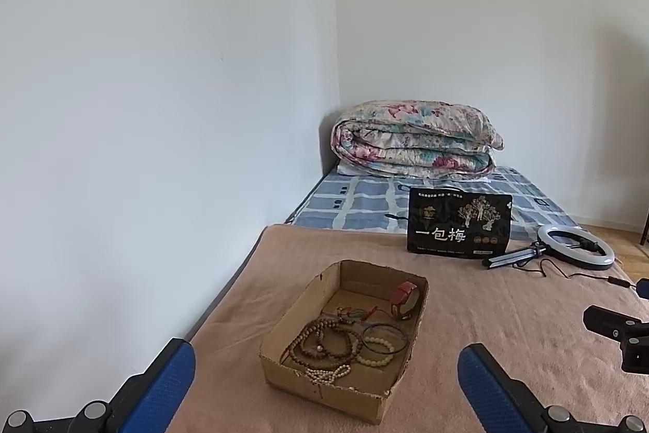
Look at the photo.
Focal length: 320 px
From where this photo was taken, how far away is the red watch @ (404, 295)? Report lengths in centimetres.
About 48.0 cm.
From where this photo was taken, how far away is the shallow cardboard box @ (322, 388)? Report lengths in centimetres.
About 33.7 cm.
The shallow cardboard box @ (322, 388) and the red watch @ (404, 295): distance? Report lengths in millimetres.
Somewhere around 209 mm.
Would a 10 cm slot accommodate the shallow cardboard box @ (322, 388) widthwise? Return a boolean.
False
